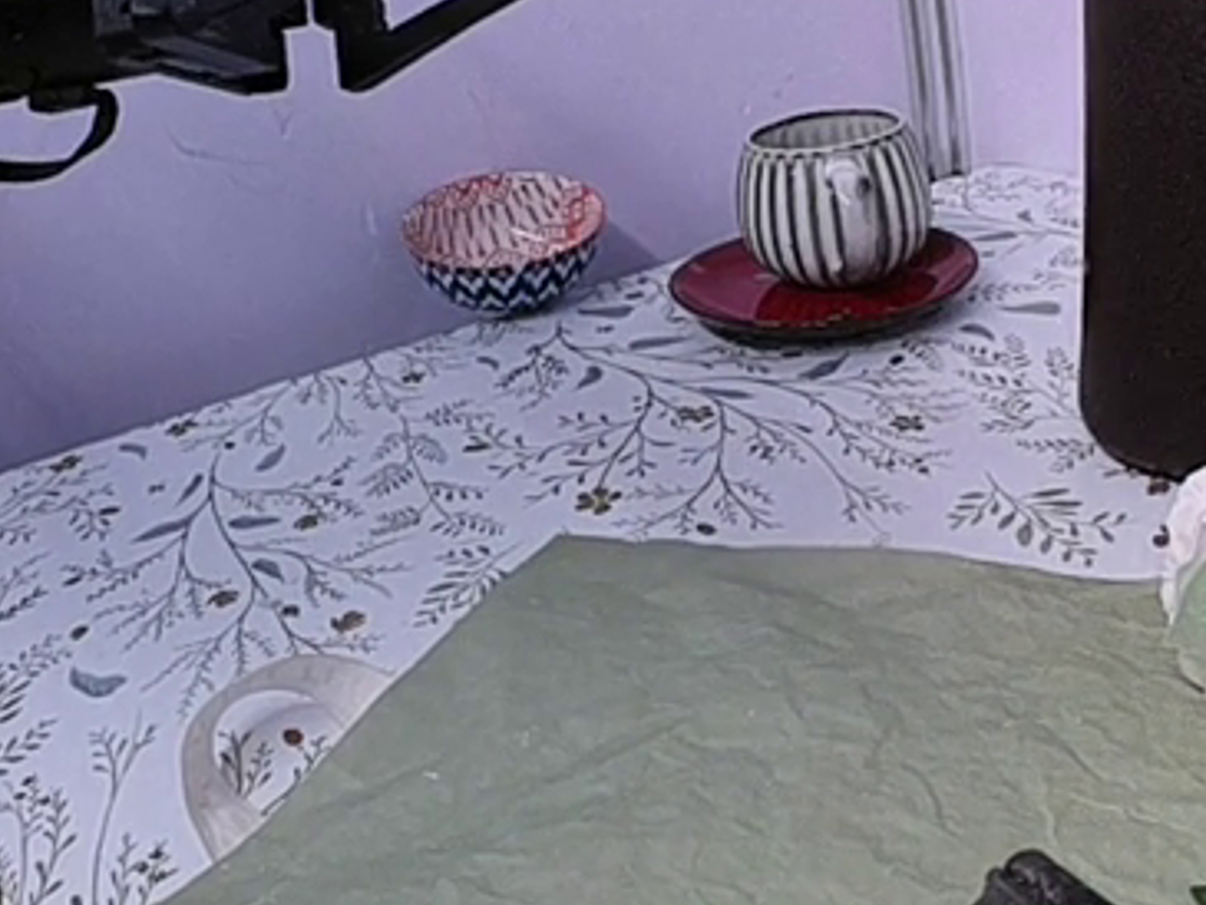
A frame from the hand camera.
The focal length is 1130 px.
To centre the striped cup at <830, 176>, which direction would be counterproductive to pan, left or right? Left
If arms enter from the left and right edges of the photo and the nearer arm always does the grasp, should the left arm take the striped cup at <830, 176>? No
